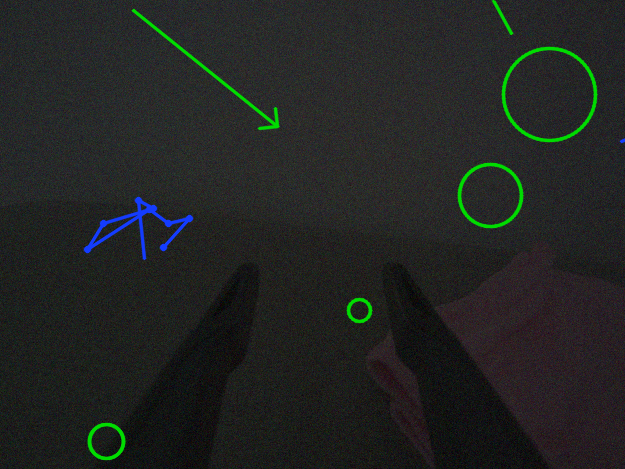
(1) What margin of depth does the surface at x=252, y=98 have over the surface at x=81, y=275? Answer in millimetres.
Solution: 167mm.
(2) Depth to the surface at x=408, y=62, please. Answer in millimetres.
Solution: 407mm.
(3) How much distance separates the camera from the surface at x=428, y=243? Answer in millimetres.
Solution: 406mm.
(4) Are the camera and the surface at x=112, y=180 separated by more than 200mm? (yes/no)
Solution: Yes.
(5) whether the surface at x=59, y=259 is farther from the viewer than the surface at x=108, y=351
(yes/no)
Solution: Yes.
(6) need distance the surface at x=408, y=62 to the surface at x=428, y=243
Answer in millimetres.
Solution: 235mm.
